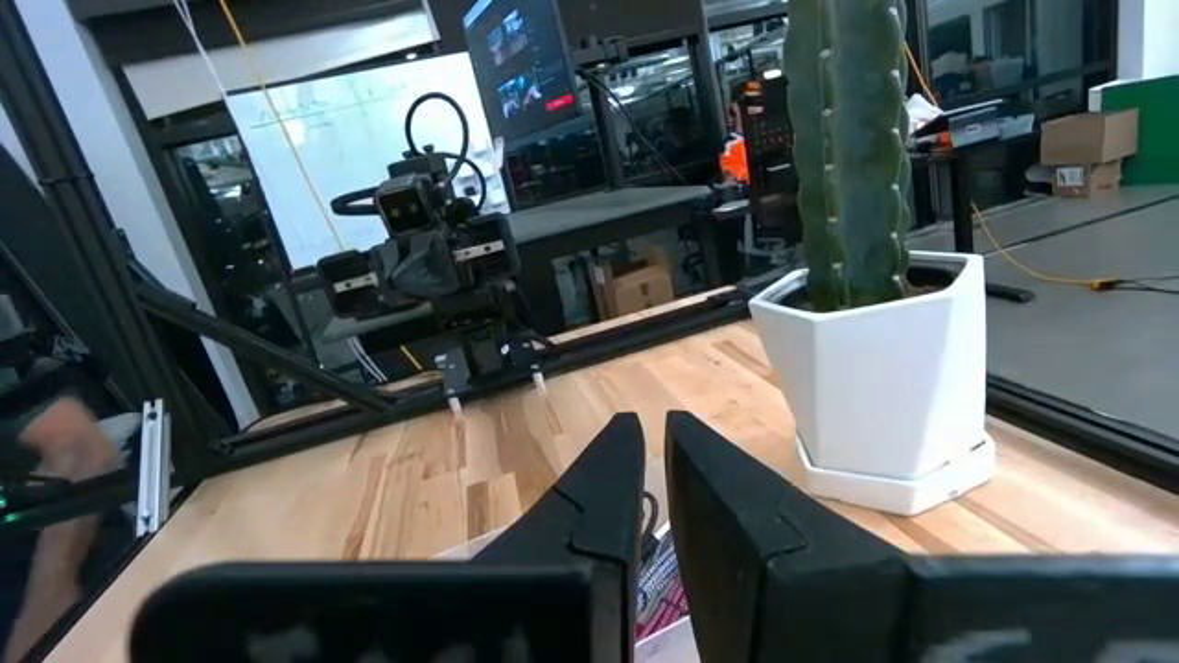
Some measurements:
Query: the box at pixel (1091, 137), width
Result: about 0.34m
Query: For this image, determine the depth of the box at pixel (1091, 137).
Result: about 4.26m
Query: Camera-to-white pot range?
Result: about 0.35m
